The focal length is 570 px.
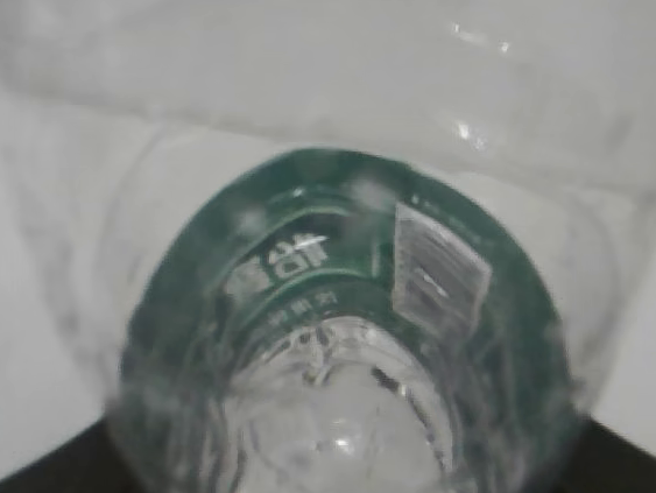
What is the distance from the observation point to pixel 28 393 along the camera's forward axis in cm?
33.6

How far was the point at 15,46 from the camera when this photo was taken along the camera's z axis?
0.547 m

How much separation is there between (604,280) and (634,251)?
49 millimetres

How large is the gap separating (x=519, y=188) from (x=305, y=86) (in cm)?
21.3

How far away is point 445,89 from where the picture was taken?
1.621 ft

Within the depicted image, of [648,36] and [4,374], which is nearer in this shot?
[4,374]

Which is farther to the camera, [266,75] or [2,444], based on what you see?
[266,75]

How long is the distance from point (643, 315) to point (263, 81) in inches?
14.35

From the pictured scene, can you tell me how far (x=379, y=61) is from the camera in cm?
48.9

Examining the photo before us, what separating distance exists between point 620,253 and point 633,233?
31 millimetres

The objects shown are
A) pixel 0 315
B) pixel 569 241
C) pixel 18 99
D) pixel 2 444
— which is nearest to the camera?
pixel 2 444

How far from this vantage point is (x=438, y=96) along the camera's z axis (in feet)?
1.638

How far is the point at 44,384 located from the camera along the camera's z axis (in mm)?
341

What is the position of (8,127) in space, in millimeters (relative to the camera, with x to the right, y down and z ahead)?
(-294, -110, 534)

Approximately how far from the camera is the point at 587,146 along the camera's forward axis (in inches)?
19.75

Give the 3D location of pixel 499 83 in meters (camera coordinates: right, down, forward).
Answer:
(0.147, -0.140, 0.481)

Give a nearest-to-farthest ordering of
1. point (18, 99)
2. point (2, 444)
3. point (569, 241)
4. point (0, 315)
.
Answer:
point (2, 444) → point (0, 315) → point (569, 241) → point (18, 99)

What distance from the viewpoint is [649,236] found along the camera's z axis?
0.467m

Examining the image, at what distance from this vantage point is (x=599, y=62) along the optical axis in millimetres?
451

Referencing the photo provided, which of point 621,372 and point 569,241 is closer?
point 621,372

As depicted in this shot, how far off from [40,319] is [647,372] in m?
0.387

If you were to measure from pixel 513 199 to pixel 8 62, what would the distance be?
49.6cm

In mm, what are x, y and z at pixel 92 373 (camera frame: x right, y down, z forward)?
(-138, 74, 347)
